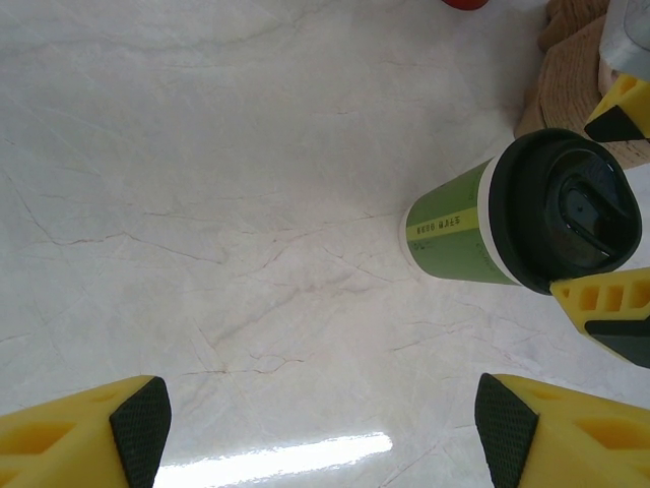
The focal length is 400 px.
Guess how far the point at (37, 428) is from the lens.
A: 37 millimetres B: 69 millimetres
B: 69 millimetres
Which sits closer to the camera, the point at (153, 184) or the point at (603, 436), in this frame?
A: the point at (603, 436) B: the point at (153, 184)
A: the point at (603, 436)
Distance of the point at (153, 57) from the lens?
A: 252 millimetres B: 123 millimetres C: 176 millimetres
A: 252 millimetres
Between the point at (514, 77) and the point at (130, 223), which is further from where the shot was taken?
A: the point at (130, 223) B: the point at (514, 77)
B: the point at (514, 77)
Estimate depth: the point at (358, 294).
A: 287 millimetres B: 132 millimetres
A: 287 millimetres
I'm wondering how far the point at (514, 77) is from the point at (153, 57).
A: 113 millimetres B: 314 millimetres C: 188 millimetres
B: 314 millimetres
